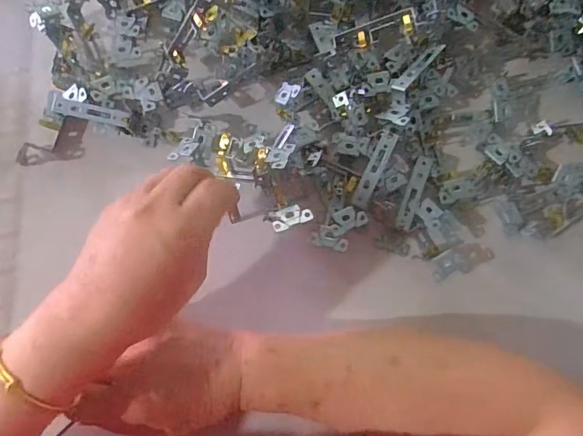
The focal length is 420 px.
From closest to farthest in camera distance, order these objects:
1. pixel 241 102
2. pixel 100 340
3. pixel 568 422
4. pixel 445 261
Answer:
pixel 100 340
pixel 568 422
pixel 445 261
pixel 241 102

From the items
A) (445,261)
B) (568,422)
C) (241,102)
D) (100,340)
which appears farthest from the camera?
(241,102)

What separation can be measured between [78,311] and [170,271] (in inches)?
2.29

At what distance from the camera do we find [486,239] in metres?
0.380

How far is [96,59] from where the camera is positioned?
0.406 metres

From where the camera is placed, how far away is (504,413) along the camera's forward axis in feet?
0.940

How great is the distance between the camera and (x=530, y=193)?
39.1 centimetres

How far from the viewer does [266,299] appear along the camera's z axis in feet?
1.205

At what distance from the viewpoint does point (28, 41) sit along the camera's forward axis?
410mm

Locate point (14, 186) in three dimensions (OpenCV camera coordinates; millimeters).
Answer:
(-254, -29, 384)

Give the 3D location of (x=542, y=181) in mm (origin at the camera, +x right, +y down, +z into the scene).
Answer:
(230, -33, 383)

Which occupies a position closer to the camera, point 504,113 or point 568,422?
point 568,422

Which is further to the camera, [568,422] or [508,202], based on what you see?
[508,202]

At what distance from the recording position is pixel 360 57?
1.264ft

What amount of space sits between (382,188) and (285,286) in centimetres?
12.2

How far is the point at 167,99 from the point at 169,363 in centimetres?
23.9

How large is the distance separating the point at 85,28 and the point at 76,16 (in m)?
0.019

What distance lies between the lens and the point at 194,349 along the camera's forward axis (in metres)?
0.317

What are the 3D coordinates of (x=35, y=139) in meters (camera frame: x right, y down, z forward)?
(-0.240, -0.073, 0.392)

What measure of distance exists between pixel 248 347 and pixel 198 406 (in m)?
0.054

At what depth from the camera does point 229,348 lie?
0.326 meters

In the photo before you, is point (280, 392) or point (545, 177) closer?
point (280, 392)

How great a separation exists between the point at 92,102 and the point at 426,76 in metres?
0.301
